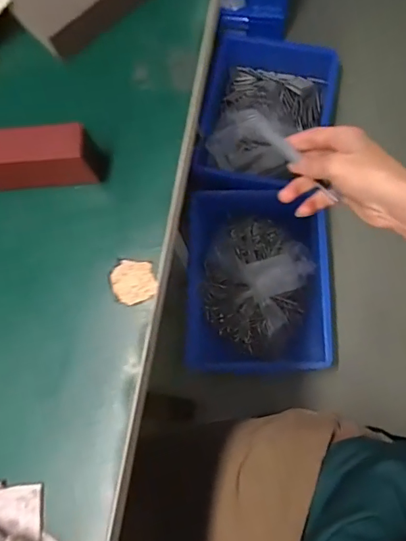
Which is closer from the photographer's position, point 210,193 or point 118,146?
point 118,146

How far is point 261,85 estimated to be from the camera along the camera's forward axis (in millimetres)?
1240

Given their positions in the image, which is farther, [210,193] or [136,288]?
[210,193]

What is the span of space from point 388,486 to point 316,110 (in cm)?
104.0

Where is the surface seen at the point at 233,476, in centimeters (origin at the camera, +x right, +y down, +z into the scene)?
(3.2, 20.1, 43.1)

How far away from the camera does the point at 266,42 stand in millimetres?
1235

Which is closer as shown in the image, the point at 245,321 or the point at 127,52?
the point at 127,52

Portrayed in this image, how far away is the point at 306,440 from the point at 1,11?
1.472 ft

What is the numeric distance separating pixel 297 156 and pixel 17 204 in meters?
0.233

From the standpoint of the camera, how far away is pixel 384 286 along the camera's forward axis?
101.6 centimetres

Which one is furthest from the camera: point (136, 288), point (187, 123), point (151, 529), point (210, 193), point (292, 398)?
point (210, 193)

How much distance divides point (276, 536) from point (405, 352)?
2.415 ft

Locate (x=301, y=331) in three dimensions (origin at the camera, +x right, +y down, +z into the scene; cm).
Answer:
(23.3, 14.3, 100.7)

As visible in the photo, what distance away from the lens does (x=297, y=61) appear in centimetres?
122.2

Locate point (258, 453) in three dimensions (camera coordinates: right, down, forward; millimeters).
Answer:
(57, 182, 432)

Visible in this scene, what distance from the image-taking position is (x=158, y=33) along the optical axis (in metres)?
0.359

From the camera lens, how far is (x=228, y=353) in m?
1.024

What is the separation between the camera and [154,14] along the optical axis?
360 mm

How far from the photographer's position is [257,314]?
102.7 cm

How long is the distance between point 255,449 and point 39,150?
1.075ft

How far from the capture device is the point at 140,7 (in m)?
0.361

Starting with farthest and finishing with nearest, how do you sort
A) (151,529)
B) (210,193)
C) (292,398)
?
(210,193) > (292,398) > (151,529)

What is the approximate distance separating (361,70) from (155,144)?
4.963 feet
